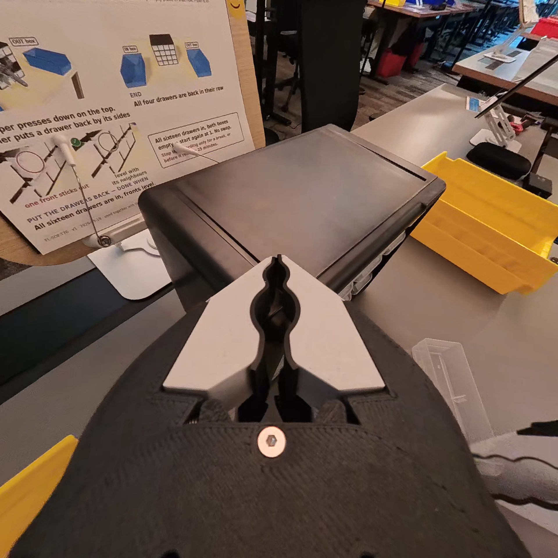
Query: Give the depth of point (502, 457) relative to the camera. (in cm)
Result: Around 24.3 centimeters
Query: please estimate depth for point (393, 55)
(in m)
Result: Around 3.445 meters
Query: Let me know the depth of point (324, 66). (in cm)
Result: Around 81.9 centimeters
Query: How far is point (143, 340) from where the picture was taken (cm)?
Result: Around 32.5 centimeters
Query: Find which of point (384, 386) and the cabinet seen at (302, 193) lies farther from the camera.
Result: The cabinet seen at (302, 193)
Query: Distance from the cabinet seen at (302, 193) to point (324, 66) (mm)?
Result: Around 918 millimeters
